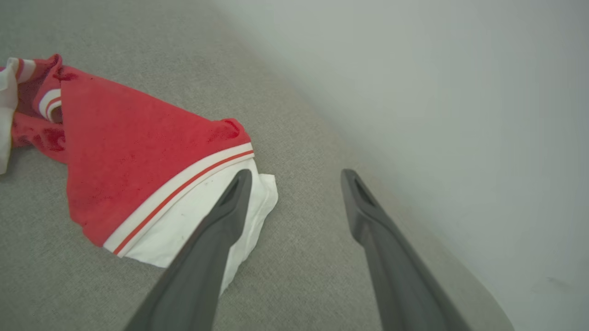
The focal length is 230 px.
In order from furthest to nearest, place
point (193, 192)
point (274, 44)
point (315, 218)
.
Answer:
point (274, 44) > point (315, 218) > point (193, 192)

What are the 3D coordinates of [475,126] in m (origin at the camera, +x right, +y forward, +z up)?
(0.319, 0.383, 0.065)

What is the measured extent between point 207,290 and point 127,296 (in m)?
0.19

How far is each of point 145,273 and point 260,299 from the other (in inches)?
4.32

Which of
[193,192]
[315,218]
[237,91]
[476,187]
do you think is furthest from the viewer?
[476,187]

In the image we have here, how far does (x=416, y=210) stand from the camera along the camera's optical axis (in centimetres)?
55.0

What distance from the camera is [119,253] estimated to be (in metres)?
0.17

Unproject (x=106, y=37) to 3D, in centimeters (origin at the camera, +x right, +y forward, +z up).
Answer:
(-26.3, 30.4, 17.9)

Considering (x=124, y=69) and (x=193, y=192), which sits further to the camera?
(x=124, y=69)

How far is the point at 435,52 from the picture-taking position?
0.37m

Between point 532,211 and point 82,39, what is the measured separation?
2.525 feet

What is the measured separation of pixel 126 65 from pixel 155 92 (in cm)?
6.0

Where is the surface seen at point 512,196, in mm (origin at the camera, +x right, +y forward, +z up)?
(404, 396, -62)

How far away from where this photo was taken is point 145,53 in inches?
12.41

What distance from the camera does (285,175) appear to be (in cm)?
29.9

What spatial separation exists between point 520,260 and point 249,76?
0.65 meters

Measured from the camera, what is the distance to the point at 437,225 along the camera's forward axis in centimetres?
53.1

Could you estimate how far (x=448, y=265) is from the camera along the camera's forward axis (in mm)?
345

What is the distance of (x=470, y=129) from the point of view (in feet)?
1.28

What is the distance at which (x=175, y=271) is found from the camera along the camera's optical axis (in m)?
0.06

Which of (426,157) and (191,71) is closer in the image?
(191,71)

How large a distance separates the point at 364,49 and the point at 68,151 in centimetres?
47.5

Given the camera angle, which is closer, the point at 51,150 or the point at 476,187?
the point at 51,150
